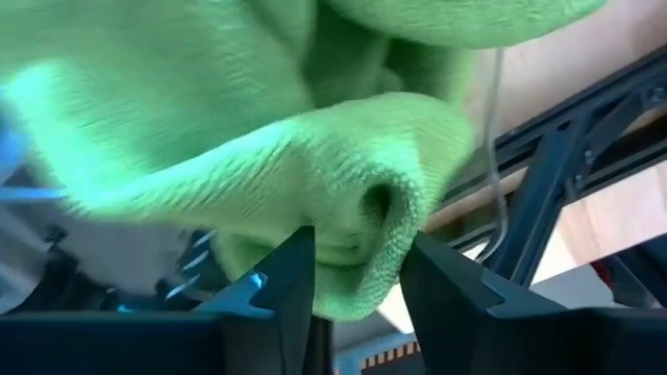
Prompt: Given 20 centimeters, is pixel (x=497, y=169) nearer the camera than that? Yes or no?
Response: no

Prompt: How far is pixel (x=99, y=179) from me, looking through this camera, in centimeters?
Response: Roughly 9.4 centimeters from the viewpoint.

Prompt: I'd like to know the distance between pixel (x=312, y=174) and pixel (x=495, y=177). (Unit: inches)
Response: It comes to 7.9 inches.

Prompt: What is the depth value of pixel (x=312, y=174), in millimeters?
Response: Its depth is about 88 millimeters.

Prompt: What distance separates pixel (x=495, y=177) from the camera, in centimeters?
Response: 24.5 centimeters or so.

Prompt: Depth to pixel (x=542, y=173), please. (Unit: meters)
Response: Approximately 0.205 meters.

